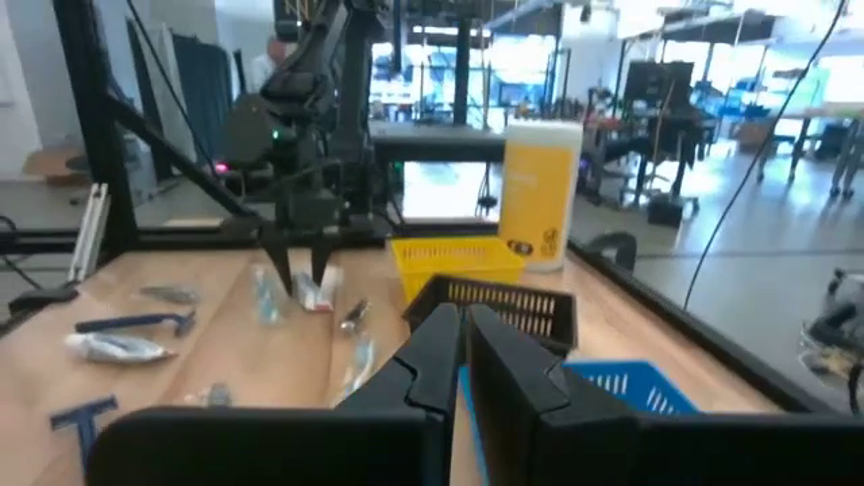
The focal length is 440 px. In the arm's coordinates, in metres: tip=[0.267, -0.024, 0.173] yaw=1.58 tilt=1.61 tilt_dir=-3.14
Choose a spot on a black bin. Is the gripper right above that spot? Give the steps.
Black bin: pixel (532, 309)
Where the gripper would land: below the image
Offset right in the image ≈ 0.114 m
Offset up in the image ≈ 0.344 m
Image right, in the arm's axes = (cos(yaw), sin(yaw)) = (cos(1.58), sin(1.58)) = (-0.009, 1.000)
Image up, in the arm's axes = (-sin(yaw), cos(yaw)) = (-1.000, -0.009)
Move = offset right · image right + offset up · image up = 0.114 · (-0.009, 1.000) + 0.344 · (-1.000, -0.009) = (-0.345, 0.111) m
Goal = tip + move = (0.267, -0.024) + (-0.345, 0.111) = (-0.078, 0.087) m
Distance to move = √((-0.345)² + 0.111²) = 0.362 m
Lined up (within 0.02 m)? 0.362 ≥ 0.02, so no
